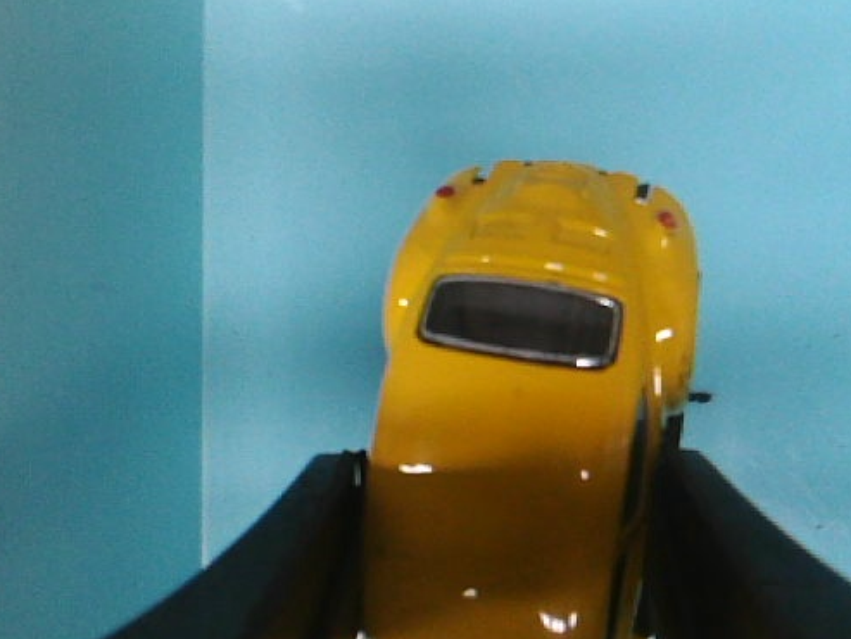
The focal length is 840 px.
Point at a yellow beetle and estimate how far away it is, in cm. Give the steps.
Pixel: (542, 303)
Opposite edges: (379, 411), (661, 440)
Size in the image = √((661 - 379)² + (440 - 411)²) = 283 px
True size ≈ 3.8 cm
Depth = focal length · true size / size in the image = 840 · 3.8 / 283 = 11.3 cm
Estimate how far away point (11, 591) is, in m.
0.159
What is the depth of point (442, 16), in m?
0.251
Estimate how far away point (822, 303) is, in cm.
23.8
